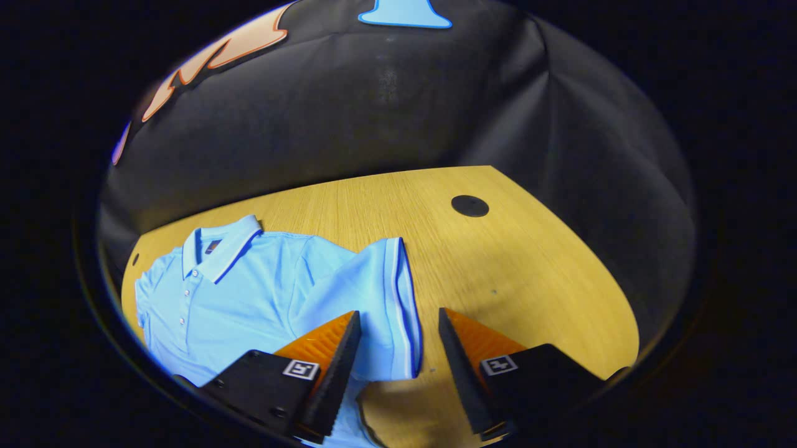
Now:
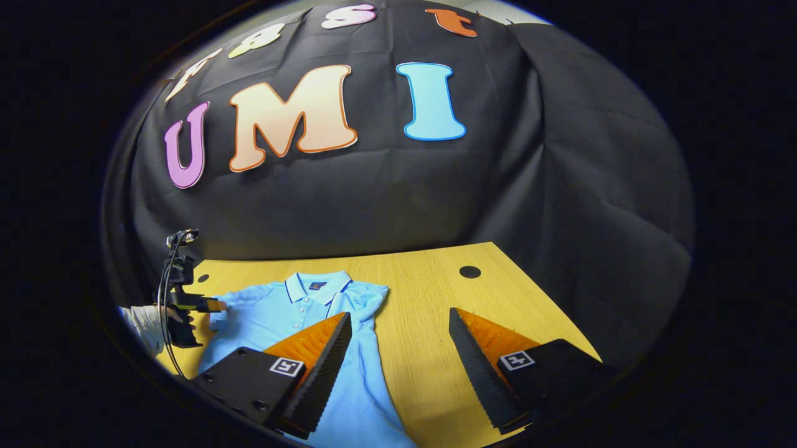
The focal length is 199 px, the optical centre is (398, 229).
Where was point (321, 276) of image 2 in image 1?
[221, 230]
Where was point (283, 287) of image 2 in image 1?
[181, 254]
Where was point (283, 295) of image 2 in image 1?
[178, 268]
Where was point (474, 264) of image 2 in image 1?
[472, 193]
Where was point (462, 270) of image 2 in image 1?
[454, 201]
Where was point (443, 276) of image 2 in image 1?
[423, 210]
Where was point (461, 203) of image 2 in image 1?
[445, 106]
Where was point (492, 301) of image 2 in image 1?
[521, 266]
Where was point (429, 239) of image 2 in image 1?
[394, 160]
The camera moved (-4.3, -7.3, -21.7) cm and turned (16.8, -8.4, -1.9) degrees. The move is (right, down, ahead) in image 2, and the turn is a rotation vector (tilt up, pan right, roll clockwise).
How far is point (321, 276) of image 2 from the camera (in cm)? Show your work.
Same point in image 1: (221, 230)
Lens distortion: too large to triangulate
Estimated depth ≈ 46.3 cm
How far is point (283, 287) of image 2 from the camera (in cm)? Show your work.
Same point in image 1: (181, 254)
Lens distortion: too large to triangulate
Estimated depth ≈ 41.4 cm
